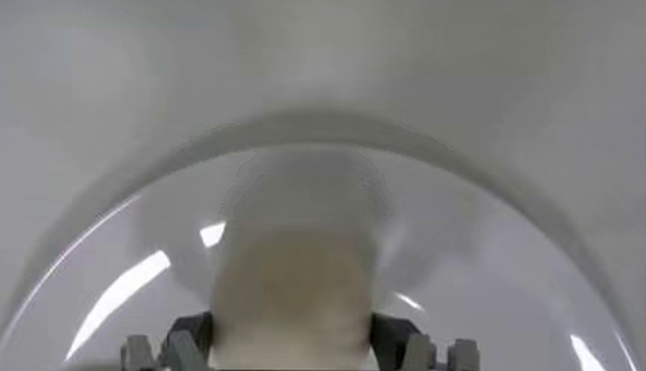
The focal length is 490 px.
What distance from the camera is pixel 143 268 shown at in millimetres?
227

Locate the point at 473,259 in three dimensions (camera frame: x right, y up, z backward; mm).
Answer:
(72, -36, -244)

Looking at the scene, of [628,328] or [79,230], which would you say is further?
[628,328]

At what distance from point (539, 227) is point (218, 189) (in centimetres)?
16.4

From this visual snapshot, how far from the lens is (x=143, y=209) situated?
0.726ft

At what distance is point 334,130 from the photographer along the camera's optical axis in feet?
0.841

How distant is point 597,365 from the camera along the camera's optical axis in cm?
24.4

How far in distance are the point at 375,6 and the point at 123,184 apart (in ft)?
0.527

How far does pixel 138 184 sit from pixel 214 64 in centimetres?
7.4

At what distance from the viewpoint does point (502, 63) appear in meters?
0.268

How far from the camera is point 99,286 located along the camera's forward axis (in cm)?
22.1

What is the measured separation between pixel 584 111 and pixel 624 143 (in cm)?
2.7

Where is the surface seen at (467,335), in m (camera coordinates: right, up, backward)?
(0.071, -0.075, -0.248)

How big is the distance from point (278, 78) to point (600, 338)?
0.202 meters

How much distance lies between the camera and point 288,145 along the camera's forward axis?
230mm

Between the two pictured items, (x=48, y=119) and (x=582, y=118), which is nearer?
(x=48, y=119)

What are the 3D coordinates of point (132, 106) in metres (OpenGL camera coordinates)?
(-0.100, 0.041, -0.247)

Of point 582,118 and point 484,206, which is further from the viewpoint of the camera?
point 582,118

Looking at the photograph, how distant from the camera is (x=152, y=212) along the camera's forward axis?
0.223m

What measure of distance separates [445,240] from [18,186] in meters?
0.218

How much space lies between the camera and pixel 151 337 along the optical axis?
9.08 inches
